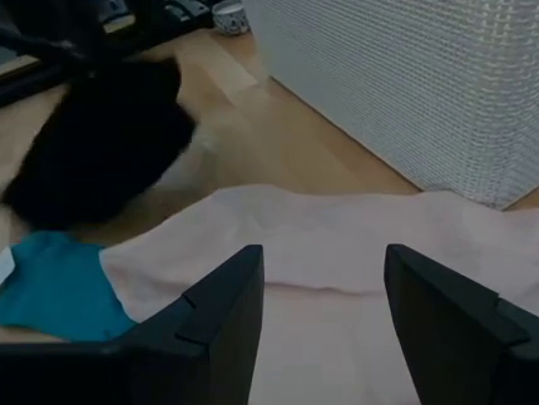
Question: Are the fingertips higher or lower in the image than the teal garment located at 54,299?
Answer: higher

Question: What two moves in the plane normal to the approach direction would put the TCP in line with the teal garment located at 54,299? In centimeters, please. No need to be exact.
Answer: left 19, then down 14

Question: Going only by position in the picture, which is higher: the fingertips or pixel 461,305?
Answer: the fingertips

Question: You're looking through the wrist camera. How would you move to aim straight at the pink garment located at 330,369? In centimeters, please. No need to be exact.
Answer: right 2, then down 13

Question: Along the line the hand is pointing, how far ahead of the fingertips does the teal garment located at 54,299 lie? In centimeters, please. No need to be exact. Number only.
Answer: 17

